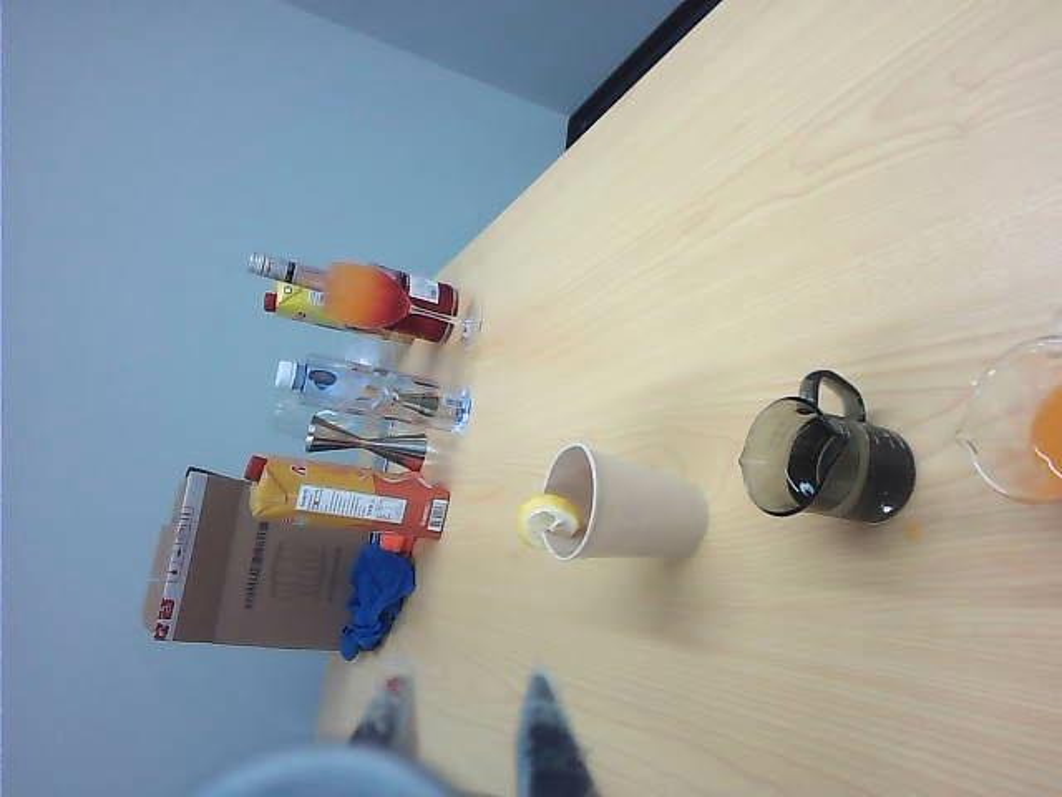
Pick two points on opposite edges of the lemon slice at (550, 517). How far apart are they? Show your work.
True size ≈ 4.3 cm
Opposite edges: (518, 530), (577, 507)
Size in the image = √((577 − 518)² + (530 − 507)²) = 63 px
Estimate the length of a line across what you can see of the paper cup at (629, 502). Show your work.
True size ≈ 9.0 cm
Opposite edges: (573, 502), (706, 502)
Size in the image = 706 − 573 = 133 px
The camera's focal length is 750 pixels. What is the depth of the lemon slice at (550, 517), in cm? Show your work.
Distance from the camera = focal length × true size ÷ size in the image = 750 × 4.3 ÷ 63 = 51.2 cm
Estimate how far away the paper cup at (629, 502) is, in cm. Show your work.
Distance from the camera = focal length × true size ÷ size in the image = 750 × 9.0 ÷ 133 = 50.8 cm
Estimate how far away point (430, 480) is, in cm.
106.1
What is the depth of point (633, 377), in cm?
62.9
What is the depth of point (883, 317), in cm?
41.0
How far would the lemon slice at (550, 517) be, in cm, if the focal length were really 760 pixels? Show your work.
Distance from the camera = focal length × true size ÷ size in the image = 760 × 4.3 ÷ 63 = 51.9 cm
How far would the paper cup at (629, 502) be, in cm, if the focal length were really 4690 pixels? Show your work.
Distance from the camera = focal length × true size ÷ size in the image = 4690 × 9.0 ÷ 133 = 317.4 cm
